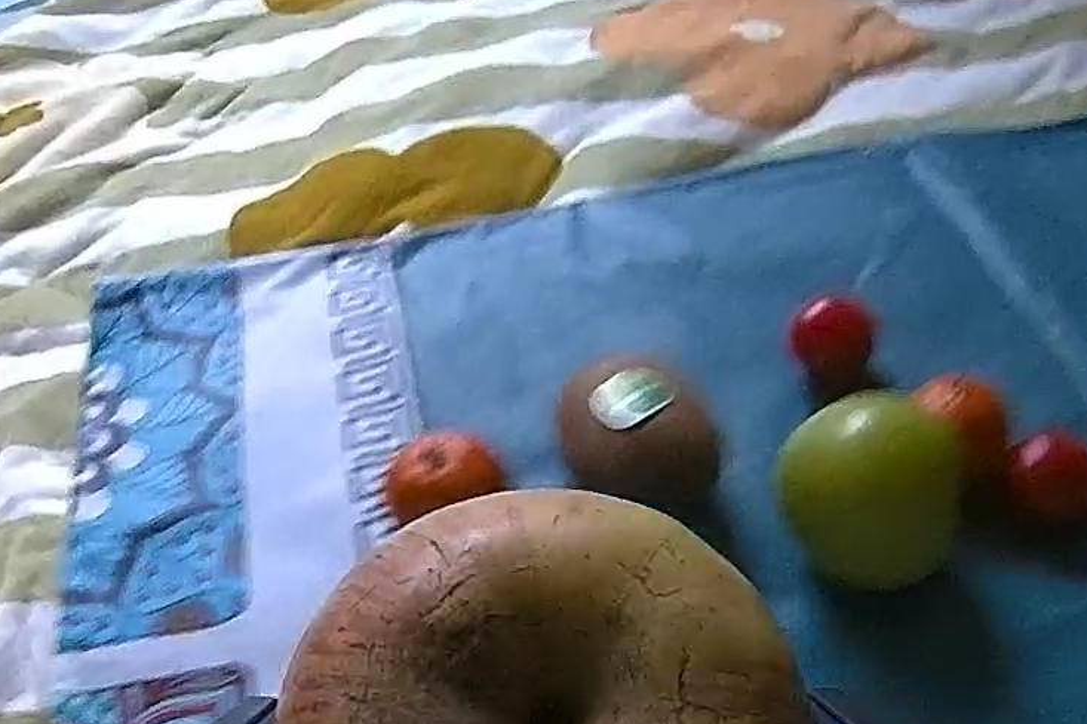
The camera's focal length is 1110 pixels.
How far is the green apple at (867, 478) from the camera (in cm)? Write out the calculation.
True span ≈ 5.5 cm
Endpoints: (859, 586), (874, 391)
Apparent span = sqrt((874 - 859)^2 + (586 - 391)^2) = 196 px
Depth = focal length * true span / apparent span = 1110 * 5.5 / 196 = 31.1 cm
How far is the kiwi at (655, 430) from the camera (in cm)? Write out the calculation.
True span ≈ 4.8 cm
Endpoints: (556, 430), (717, 430)
Apparent span = 717 - 556 = 161 px
Depth = focal length * true span / apparent span = 1110 * 4.8 / 161 = 33.1 cm
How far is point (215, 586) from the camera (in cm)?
34.2
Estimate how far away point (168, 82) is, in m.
1.006
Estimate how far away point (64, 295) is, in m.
0.813
